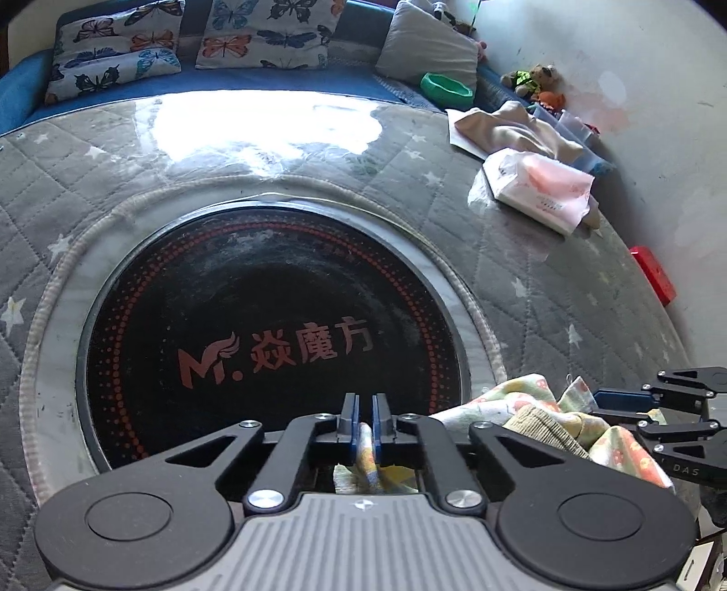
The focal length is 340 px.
measured depth of the spot at pixel <543, 314>: 10.7 in
closer to camera (the spot at pixel <562, 166> vs the spot at pixel <91, 433>): the spot at pixel <91, 433>
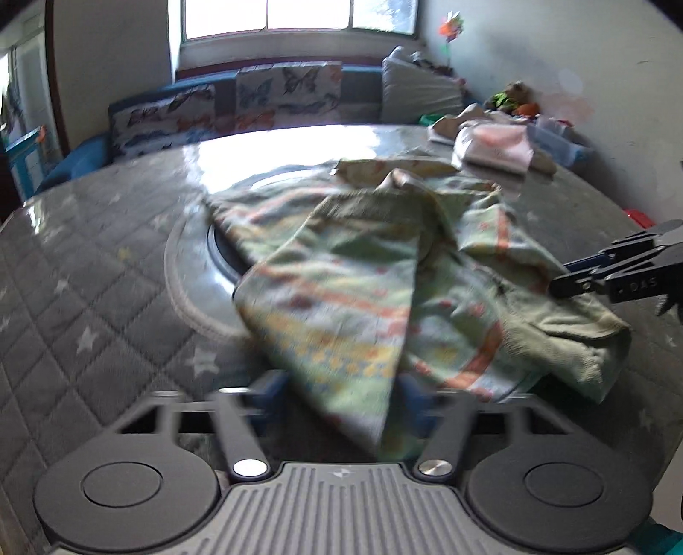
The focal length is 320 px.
measured depth of the spot at pixel <458, 213>: 12.4 in
closer to camera (the spot at pixel <401, 67> vs the spot at pixel <120, 221>): the spot at pixel <120, 221>
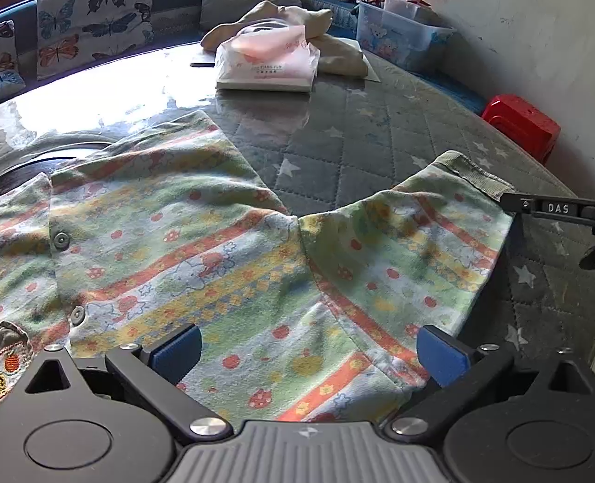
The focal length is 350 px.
measured depth of the spot at pixel <72, 227>: 8.9 in
closer to camera (the spot at pixel <439, 75> vs the spot at pixel <184, 74>): the spot at pixel <184, 74>
